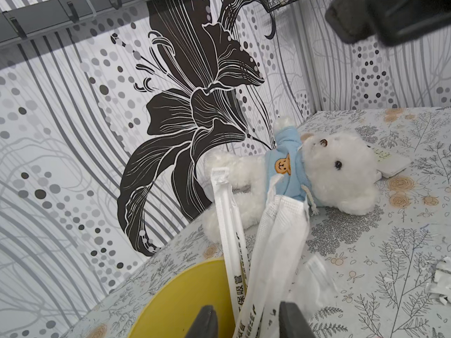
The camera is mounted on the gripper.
How far is the white teddy seen at (338, 175) displaced sideways from the gripper fingers in millimeters? -> 141 right
What's the along-axis gap between the gripper tips and the white teddy seen at (338, 175) in millimeters? -> 262
